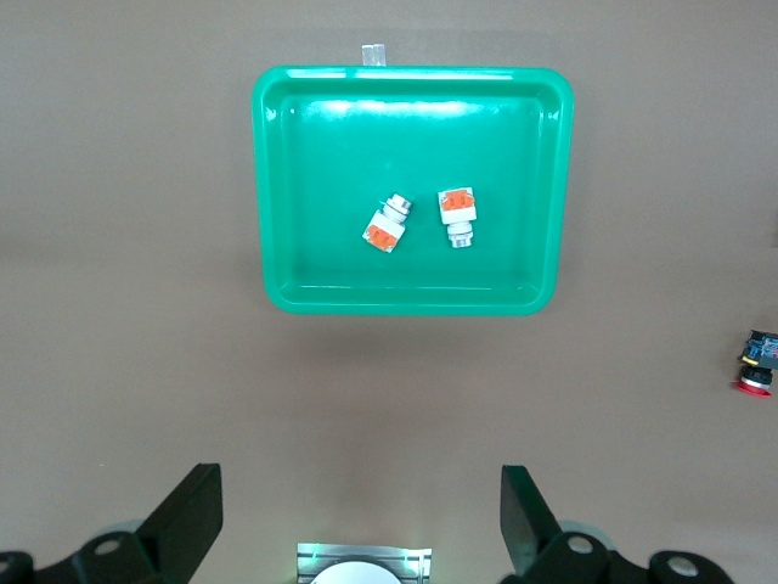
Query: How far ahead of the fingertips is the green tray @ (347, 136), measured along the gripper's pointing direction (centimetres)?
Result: 37.3 cm.
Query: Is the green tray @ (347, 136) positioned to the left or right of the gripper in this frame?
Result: Left.
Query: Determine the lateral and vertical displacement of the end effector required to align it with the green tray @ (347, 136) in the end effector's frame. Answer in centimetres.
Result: Left 4.1 cm and up 20.7 cm.
